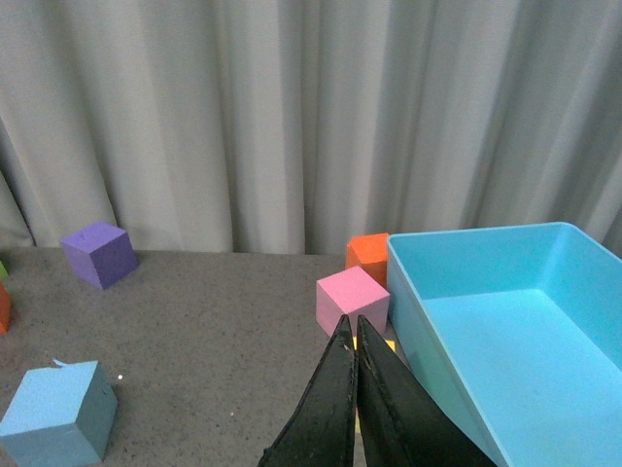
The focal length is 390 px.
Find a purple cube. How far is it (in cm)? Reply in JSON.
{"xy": [98, 250], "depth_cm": 48.8}
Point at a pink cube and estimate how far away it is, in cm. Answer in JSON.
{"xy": [351, 292], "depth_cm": 40.9}
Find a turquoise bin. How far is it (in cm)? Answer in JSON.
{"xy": [506, 313], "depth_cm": 46.7}
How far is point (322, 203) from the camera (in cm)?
58.8
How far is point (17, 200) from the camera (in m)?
0.56
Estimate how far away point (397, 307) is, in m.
0.42
